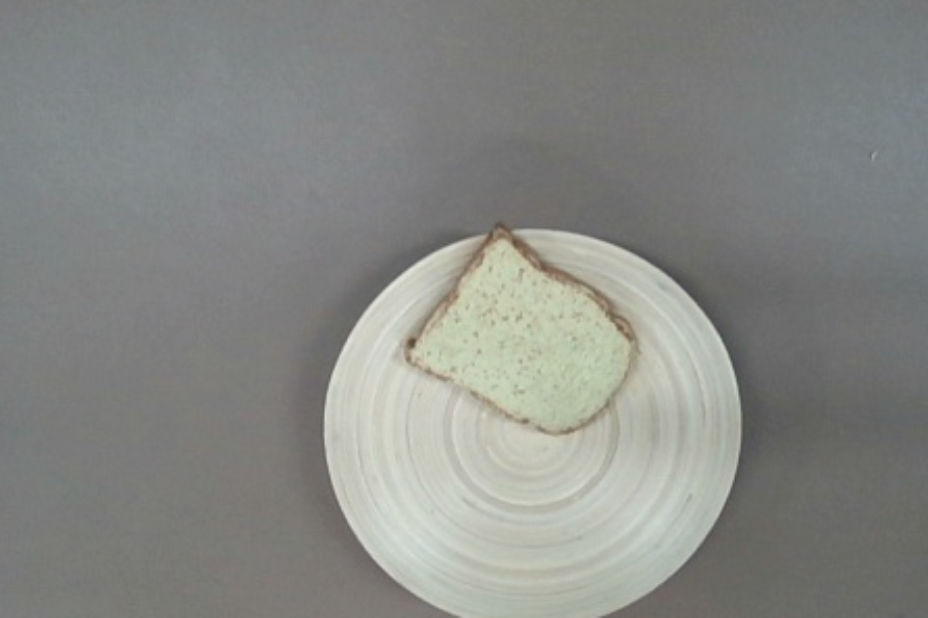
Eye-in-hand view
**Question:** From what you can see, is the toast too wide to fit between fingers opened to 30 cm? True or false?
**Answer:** false

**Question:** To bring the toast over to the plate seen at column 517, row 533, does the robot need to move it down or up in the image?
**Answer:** down

